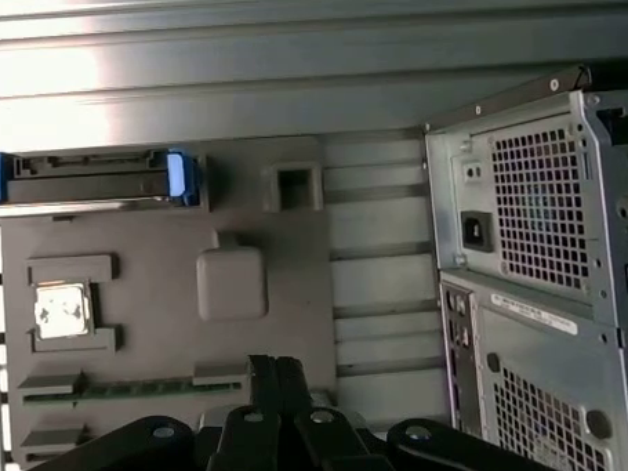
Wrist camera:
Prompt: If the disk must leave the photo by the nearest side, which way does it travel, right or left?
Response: left

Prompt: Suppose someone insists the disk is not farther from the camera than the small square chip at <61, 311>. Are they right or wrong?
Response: right

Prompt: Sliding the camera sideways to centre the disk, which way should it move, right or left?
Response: left

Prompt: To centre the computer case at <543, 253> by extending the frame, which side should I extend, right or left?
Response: right

